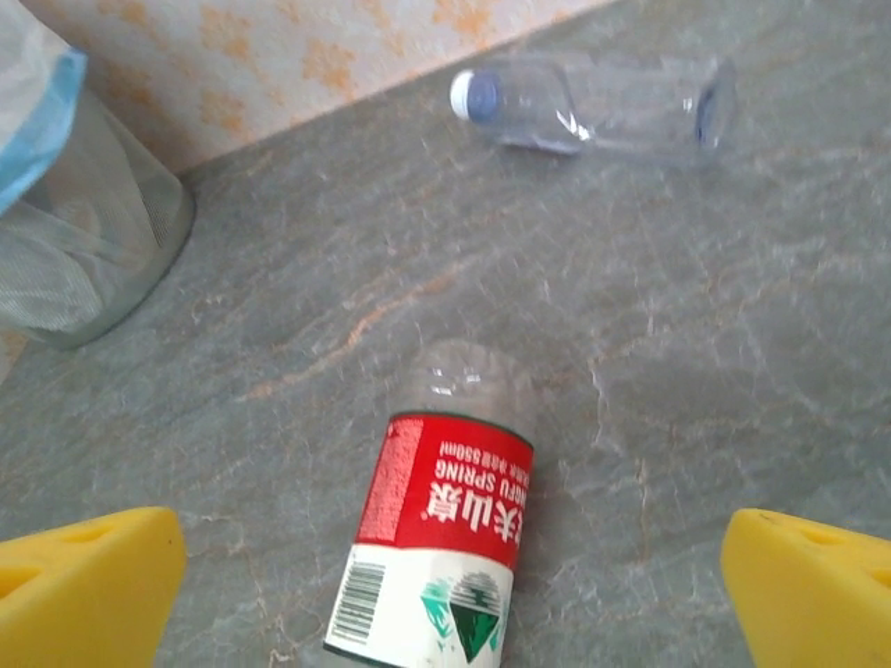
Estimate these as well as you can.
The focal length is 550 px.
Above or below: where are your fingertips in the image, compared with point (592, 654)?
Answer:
above
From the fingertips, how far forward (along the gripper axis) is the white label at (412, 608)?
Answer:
approx. 2.1in
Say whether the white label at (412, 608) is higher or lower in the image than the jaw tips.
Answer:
lower
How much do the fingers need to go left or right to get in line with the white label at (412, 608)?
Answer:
left: 0.5in
